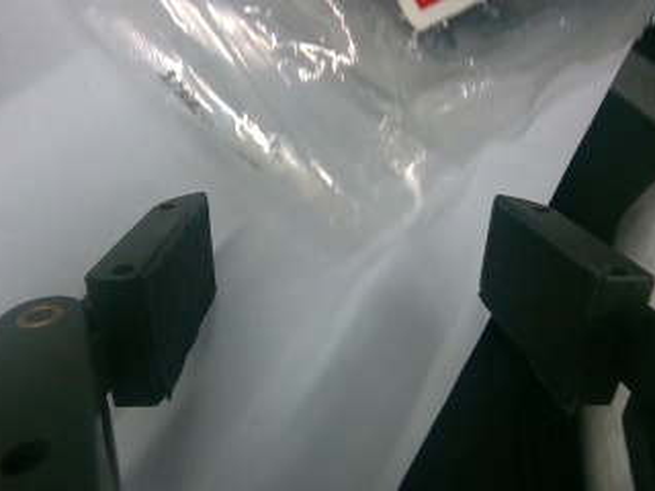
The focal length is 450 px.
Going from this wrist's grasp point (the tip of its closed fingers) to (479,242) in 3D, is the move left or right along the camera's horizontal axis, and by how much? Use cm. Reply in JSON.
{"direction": "right", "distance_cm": 4.0}

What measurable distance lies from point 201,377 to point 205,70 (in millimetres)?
85

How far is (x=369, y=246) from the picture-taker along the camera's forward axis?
0.379 feet

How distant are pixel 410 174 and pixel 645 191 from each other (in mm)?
173

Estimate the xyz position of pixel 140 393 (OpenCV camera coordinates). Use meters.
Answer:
(-0.029, 0.023, 0.068)

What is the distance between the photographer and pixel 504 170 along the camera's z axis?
0.455 feet

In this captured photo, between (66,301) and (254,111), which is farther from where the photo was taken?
(254,111)

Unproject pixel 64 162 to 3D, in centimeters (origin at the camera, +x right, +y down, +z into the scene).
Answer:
(-6.2, -2.0, 10.4)

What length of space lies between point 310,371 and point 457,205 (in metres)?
0.064

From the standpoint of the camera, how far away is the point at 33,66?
11.2 centimetres

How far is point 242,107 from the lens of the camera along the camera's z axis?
0.124 meters

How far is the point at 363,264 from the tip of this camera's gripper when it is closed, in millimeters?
12

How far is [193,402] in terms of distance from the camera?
0.090 m

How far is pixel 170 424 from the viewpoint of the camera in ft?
0.287

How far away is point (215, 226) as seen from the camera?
0.351ft

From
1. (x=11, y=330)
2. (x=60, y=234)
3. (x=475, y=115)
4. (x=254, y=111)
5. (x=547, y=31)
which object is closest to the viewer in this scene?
(x=11, y=330)

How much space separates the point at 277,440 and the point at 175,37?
11.2cm

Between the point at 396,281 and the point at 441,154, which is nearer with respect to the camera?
the point at 396,281

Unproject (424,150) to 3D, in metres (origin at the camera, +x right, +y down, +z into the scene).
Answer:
(0.029, -0.029, 0.134)

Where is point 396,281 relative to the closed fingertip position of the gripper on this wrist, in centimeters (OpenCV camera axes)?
(1.4, 1.4, 0.6)

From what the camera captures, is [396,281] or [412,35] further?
[412,35]

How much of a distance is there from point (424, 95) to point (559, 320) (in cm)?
9.1

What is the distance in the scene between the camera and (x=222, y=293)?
101 mm

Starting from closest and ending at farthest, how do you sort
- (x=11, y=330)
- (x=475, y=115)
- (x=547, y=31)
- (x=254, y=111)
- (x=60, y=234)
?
(x=11, y=330) → (x=60, y=234) → (x=254, y=111) → (x=475, y=115) → (x=547, y=31)

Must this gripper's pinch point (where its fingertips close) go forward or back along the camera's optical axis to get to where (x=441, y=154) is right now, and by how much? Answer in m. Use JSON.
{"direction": "forward", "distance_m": 0.027}

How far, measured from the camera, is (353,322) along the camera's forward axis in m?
0.106

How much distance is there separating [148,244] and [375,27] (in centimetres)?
11.8
